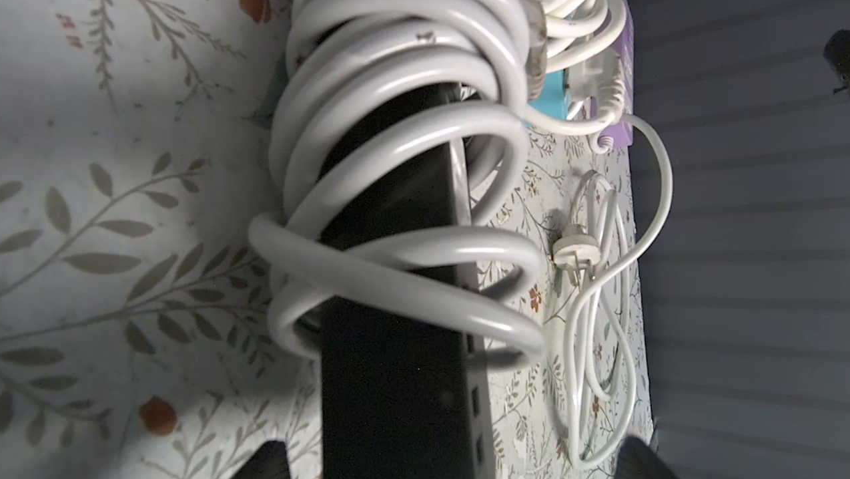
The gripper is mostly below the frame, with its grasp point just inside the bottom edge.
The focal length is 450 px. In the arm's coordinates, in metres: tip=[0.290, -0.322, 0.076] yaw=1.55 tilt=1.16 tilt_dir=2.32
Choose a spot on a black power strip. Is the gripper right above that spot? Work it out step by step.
Black power strip: pixel (399, 431)
Where the gripper would land: (450, 461)
Offset right in the picture ≈ -0.013 m
Offset up in the picture ≈ 0.008 m
Picture right, in the arm's axes = (cos(yaw), sin(yaw)) = (cos(1.55), sin(1.55)) = (0.021, 1.000)
Picture up, in the arm's axes = (-sin(yaw), cos(yaw)) = (-1.000, 0.021)
Move = offset right * picture right + offset up * picture up = -0.013 * (0.021, 1.000) + 0.008 * (-1.000, 0.021) = (-0.008, -0.013) m
Target = tip + move = (0.290, -0.322) + (-0.008, -0.013) = (0.282, -0.335) m
Distance to move = sqrt((-0.008)^2 + (-0.013)^2) = 0.015 m
Lined up (within 0.02 m)? 0.015 < 0.02, so yes
